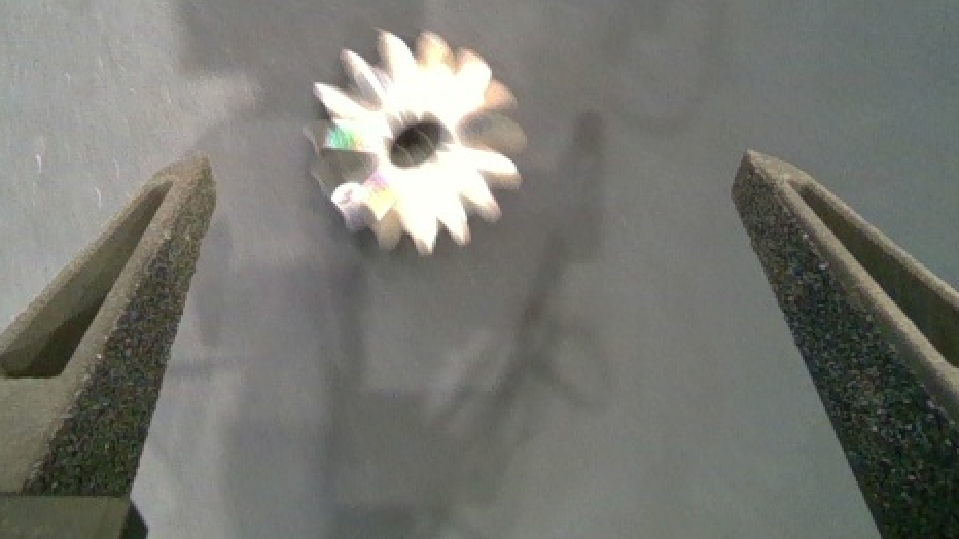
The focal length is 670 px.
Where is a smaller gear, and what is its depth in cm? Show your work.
Location: (414, 142)
Edges: (343, 51), (470, 210)
Size in pixels = sqrt((470 - 343)^2 + (210 - 51)^2) = 203 px
True size ≈ 5.0 cm
Distance = focal length * true size / size in pixels = 670 * 5.0 / 203 = 16.5 cm
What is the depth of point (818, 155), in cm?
21.1
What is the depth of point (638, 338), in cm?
22.2
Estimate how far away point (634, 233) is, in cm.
20.9
